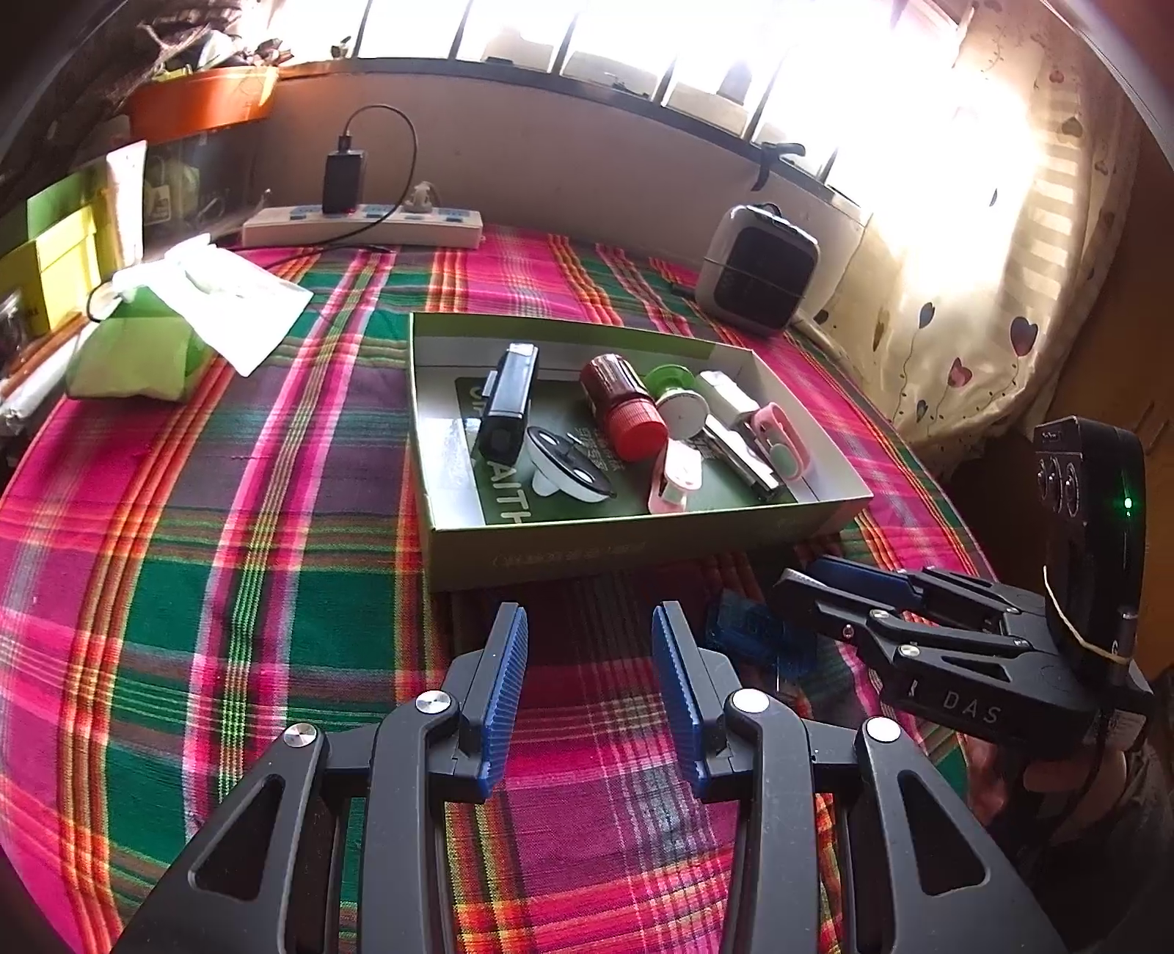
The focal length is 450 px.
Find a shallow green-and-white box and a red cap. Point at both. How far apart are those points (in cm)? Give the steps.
Shallow green-and-white box: at (486, 531), depth ≈ 13.3 cm
Red cap: at (637, 432), depth ≈ 21.2 cm
Difference in the image plane ≈ 6.8 cm
Depth difference = 21.2 - 13.3 = 7.9 cm
Distance = √(difference in the image plane² + depth difference²) = √(6.8² + 7.9²) = 10.4 cm
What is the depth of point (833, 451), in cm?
25.4
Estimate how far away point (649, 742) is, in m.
0.139
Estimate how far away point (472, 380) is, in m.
0.239
